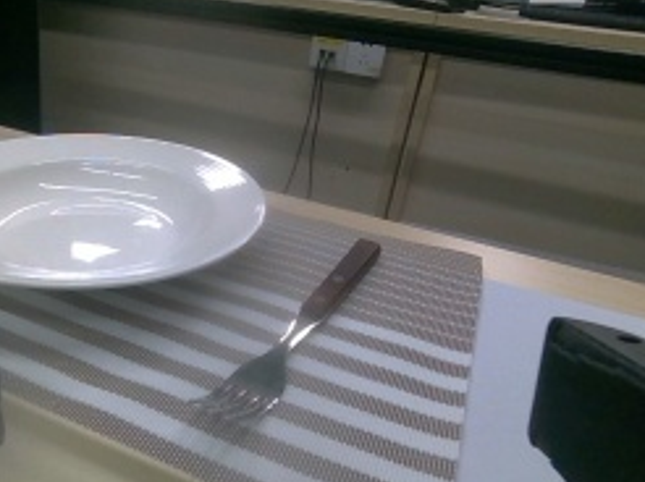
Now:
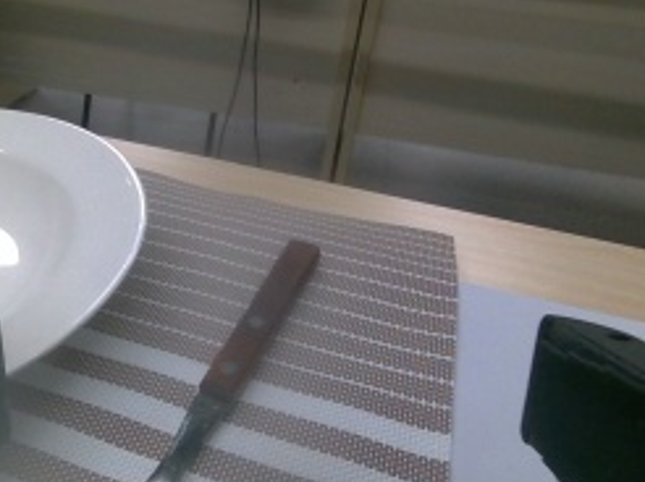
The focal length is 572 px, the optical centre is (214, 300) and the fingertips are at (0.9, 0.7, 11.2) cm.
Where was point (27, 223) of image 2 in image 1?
[181, 212]
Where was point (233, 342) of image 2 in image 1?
[321, 288]
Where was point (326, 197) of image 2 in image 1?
[381, 227]
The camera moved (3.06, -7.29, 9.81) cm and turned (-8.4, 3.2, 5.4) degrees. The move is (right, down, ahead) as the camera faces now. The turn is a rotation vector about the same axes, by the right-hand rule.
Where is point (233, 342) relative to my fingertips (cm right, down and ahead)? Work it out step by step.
In image 1: (321, 288)
Lens distortion: small
Corrected for the turn = (321, 288) rotated by (8.4, -3.2, -5.4) degrees = (284, 195)
Shift in y = 195 − 342 = -147 px
Pixels from centre = 195 − 300 = -105 px
Depth = (focal length × move down − pixels from centre × move ahead) / shift = (572 × (-7.29) − (-105) × 9.81) / (-147) = (-4169.88 − (-1030.05)) / (-147) = -3139.83 / (-147) = 21.4 cm
Right of the camera = (x − centre x) × depth / focal length = (233 − 214) × 21.4 / 572 = 0.7 cm
Down from the camera = (y − centre y) × depth / focal length = (342 − 300) × 21.4 / 572 = 1.6 cm
Offset = (right, down, depth) − fingertips = (0.7, 1.6, 21.4) − (0.9, 0.7, 11.2) = (-0.2, 0.9, 10.2) cm
Is that point where the fingertips would close? no
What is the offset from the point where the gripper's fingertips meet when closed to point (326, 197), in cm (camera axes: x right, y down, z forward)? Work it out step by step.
In image 1: (381, 227)
Lens distortion: small
Corrected for the turn = (381, 227) rotated by (8.4, -3.2, -5.4) degrees = (340, 127)
Shift in y = 127 − 197 = -70 px
Pixels from centre = 127 − 300 = -173 px
Depth = (focal length × move down − pixels from centre × move ahead) / shift = (572 × (-7.29) − (-173) × 9.81) / (-70) = (-4169.88 − (-1697.13)) / (-70) = -2472.75 / (-70) = 35.3 cm
Right of the camera = (x − centre x) × depth / focal length = (326 − 214) × 35.3 / 572 = 6.9 cm
Down from the camera = (y − centre y) × depth / focal length = (197 − 300) × 35.3 / 572 = -6.4 cm
Offset = (right, down, depth) − fingertips = (6.9, -6.4, 35.3) − (0.9, 0.7, 11.2) = (6.0, -7.1, 24.1) cm
Is that point where the fingertips would close? no
